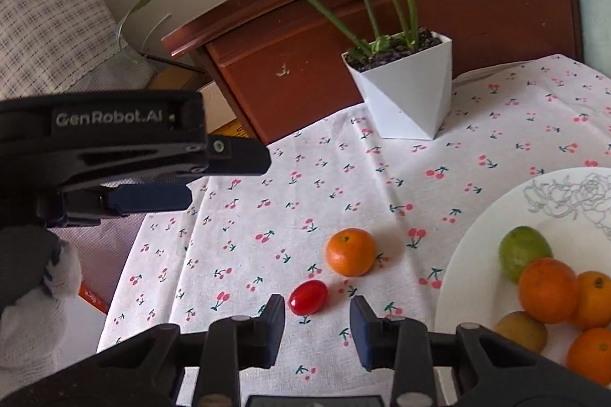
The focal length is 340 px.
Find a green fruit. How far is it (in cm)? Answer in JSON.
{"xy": [522, 244], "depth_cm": 15.1}
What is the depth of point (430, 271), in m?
0.204
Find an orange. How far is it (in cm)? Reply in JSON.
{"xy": [547, 284], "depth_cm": 12.0}
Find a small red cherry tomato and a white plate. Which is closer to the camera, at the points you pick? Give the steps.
Small red cherry tomato: at (309, 296), depth: about 21.1 cm
White plate: at (596, 234), depth: about 15.6 cm
Depths: 15.6 < 21.1
Answer: white plate
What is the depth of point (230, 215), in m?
0.335
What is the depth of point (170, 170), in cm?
12.3
